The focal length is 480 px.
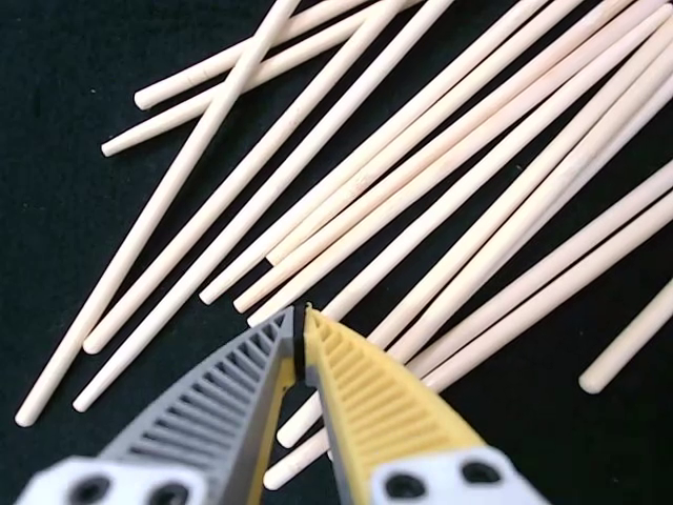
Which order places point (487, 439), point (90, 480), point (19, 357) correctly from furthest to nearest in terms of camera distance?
point (19, 357), point (487, 439), point (90, 480)

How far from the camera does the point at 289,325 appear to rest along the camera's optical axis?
0.119 m

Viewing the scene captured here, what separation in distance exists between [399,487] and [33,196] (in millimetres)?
150

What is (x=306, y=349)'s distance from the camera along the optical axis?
0.388ft

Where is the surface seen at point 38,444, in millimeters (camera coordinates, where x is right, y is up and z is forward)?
(-90, -62, 149)

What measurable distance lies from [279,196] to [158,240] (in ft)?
0.135

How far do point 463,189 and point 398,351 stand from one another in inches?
1.93

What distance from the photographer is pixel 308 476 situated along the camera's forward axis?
5.34 inches

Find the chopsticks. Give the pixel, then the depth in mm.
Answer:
[421, 178], 137 mm

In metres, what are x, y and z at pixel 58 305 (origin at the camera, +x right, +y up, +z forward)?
(-0.086, -0.019, 0.155)

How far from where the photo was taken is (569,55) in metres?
0.138

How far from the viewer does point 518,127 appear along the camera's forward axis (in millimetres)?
136

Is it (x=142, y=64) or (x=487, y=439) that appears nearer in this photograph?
(x=487, y=439)

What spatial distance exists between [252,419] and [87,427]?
8.8 cm

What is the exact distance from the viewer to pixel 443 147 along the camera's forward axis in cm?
13.8

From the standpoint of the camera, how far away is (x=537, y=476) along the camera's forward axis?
0.413 ft

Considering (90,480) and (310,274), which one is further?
(310,274)

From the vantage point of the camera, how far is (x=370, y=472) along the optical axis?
76mm
